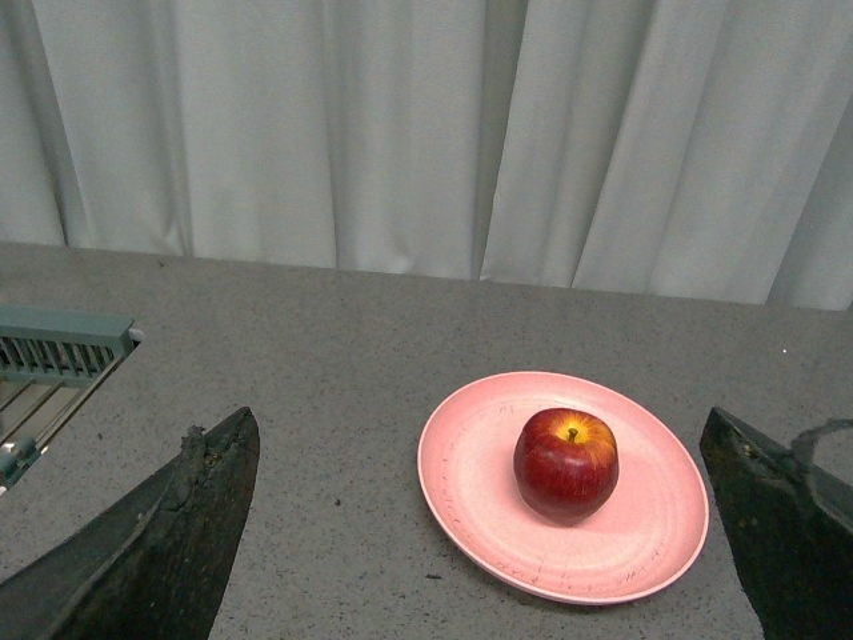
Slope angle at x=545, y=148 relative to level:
89 degrees
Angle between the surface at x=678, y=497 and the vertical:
54 degrees
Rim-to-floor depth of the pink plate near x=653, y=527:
2 cm
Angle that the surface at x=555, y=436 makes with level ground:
8 degrees
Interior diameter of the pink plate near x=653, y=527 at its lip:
22 cm
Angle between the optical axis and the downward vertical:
58 degrees
